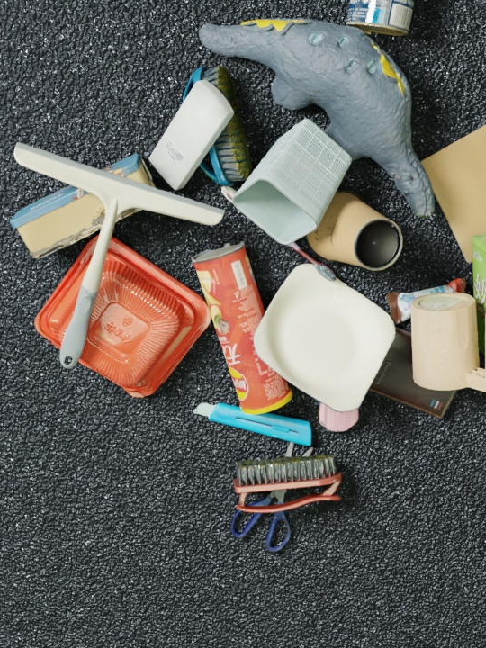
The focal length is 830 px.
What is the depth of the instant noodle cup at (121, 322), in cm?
104.5
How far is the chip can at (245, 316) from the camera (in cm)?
105.6
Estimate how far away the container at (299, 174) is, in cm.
98.0
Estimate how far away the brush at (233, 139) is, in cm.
100.0
